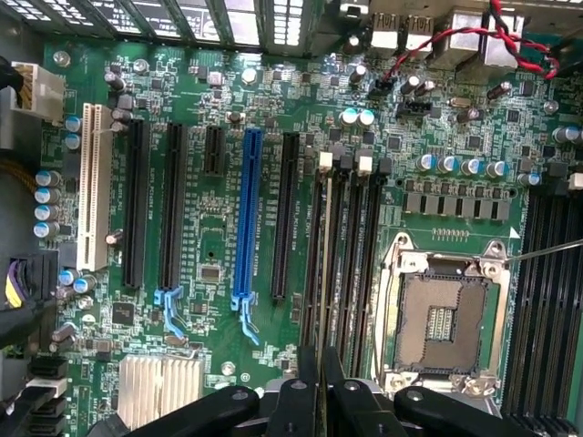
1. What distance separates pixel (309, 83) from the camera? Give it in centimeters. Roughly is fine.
About 20 centimeters.
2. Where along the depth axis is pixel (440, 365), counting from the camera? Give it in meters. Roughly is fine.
Roughly 0.21 meters from the viewpoint.
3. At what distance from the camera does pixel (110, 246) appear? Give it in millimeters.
Pixel (110, 246) sits about 202 millimeters away.
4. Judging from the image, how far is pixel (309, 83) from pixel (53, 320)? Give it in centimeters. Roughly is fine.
About 20 centimeters.
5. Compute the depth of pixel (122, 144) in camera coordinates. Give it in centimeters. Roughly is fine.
20 centimeters or so.
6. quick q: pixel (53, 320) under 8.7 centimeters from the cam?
No.
